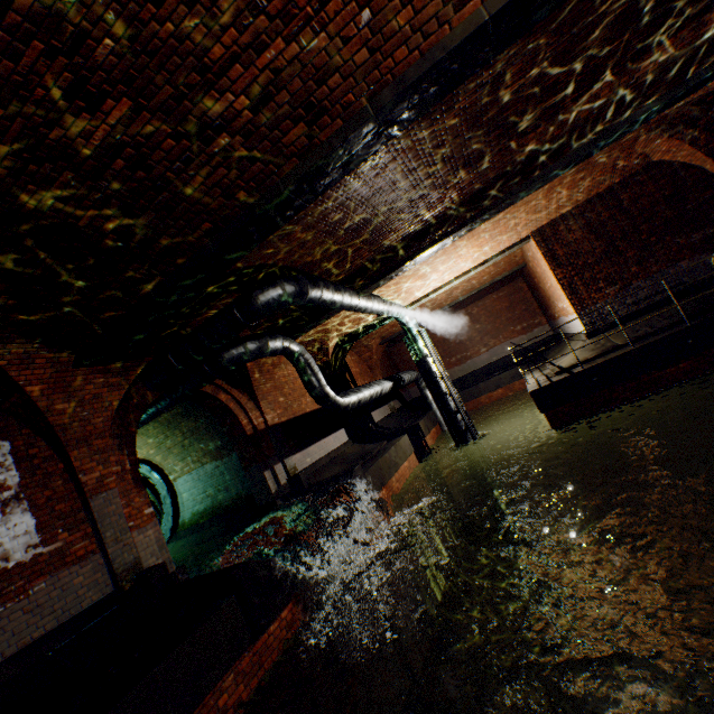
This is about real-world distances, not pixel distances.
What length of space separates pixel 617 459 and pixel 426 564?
601 centimetres

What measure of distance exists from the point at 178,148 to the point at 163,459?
11.6 meters

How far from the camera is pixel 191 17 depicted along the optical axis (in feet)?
8.69

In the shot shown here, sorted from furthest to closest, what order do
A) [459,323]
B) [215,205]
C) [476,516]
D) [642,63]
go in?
[459,323] → [476,516] → [642,63] → [215,205]

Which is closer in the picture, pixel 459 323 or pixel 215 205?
pixel 215 205

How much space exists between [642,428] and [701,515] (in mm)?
2298

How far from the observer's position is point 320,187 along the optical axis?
14.6 ft

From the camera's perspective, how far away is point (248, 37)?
289 centimetres

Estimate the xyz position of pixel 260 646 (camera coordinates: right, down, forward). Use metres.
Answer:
(-1.41, 4.25, 5.27)

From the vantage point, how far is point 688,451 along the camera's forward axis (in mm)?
8884

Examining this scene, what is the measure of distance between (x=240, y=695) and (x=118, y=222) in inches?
241

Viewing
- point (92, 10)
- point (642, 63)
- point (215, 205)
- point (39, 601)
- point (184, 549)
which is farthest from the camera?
point (184, 549)

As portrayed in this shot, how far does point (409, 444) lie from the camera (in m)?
13.5

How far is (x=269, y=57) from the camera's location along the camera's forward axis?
10.1 ft

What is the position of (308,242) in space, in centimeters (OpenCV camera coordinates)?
(-88, -209, 657)

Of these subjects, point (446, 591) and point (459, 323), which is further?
point (459, 323)

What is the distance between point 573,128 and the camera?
21.9ft

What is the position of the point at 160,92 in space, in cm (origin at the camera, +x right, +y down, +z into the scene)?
(-164, -222, 302)

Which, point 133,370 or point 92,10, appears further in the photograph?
point 133,370

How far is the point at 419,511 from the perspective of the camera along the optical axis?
11768mm

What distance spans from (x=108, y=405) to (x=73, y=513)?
6.12 feet

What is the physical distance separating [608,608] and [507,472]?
35.9ft

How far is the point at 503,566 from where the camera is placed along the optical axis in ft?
38.2
